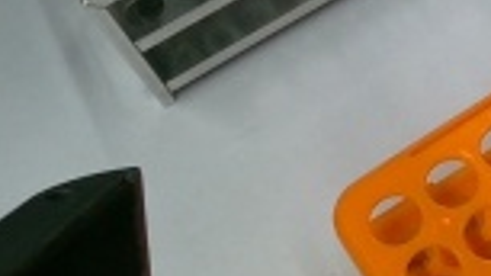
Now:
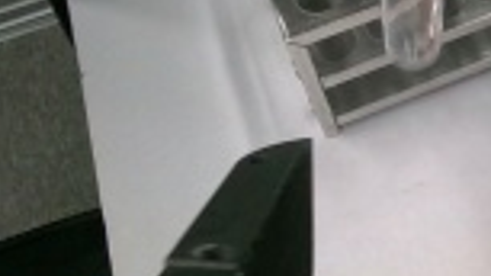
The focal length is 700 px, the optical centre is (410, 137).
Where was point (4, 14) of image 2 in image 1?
out of view
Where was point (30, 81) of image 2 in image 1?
out of view
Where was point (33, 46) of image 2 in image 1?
out of view
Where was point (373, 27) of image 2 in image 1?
out of view
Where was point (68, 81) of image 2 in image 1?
out of view
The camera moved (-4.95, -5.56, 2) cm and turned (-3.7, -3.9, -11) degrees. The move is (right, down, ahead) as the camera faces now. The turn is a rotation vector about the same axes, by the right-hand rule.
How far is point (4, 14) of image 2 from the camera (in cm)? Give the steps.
Match in image 1: out of view, so can't triangulate
Estimated depth ≈ 127.4 cm
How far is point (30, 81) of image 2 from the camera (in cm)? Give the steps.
Match in image 1: out of view, so can't triangulate
Estimated depth ≈ 119.9 cm
